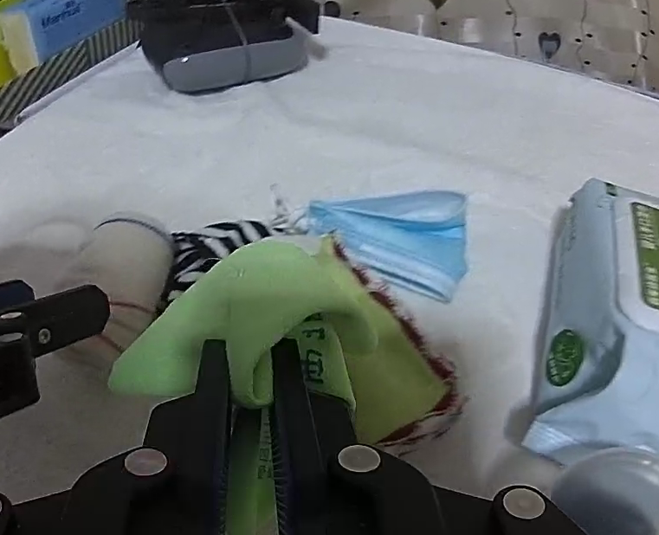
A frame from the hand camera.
Distance from camera: which is greater, point (64, 259) or the roll near (128, 261)? Answer in a sentence.

It would be point (64, 259).

does the camera sit more than 12 centimeters from the wipes pack near (644, 325)
Answer yes or no.

Yes

how far is the blue face mask near (403, 231) from the roll near (128, 261) in real life
In cm, please. Answer in a sentence.

It comes to 13.2 centimeters.

Estimate how far from the lens the blue face mask near (403, 231) is. In cm, please. Tell me briefly.

26.2 centimeters from the camera.

More than 20 centimeters between the camera and point (370, 54)? Answer yes or no.

Yes

How far into the scene is point (138, 375), counting from the camera in cm? Tell me briefly.

Roughly 14.3 centimeters from the viewpoint.

Point (525, 109) — depth in cm? Tell me briefly.

Somewhere near 40.2 centimeters.

